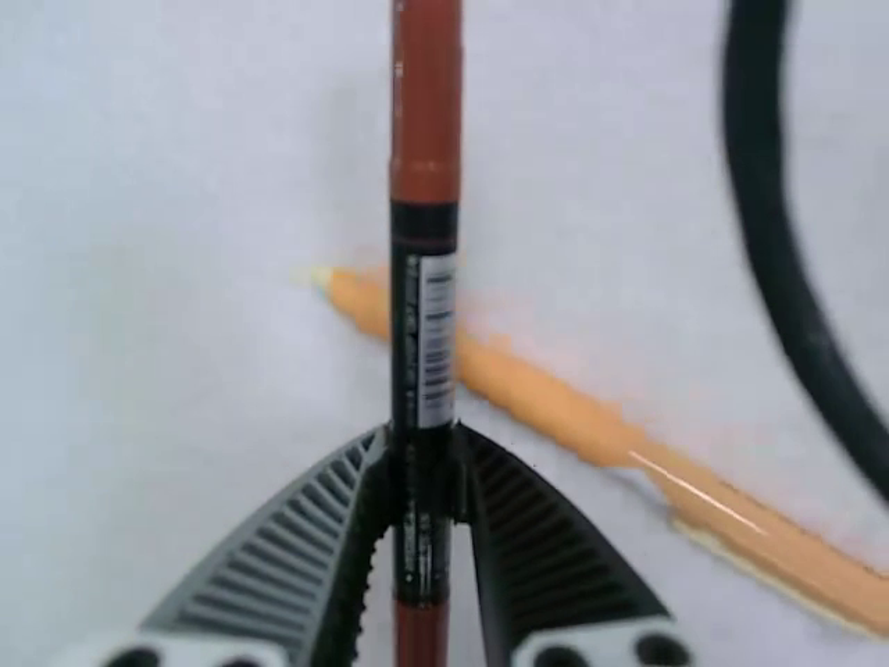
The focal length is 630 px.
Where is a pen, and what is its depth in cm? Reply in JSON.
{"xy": [427, 42], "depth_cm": 9.6}
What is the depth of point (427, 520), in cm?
12.3
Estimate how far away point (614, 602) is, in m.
0.088
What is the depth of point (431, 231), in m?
0.104
